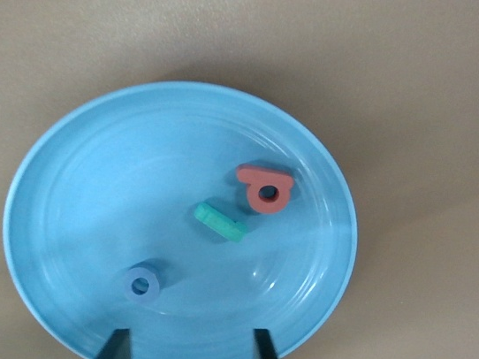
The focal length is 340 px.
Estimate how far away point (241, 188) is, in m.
0.197
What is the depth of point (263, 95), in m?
0.182
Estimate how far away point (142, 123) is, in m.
0.174
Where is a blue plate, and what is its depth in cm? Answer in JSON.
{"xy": [107, 190], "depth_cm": 19.3}
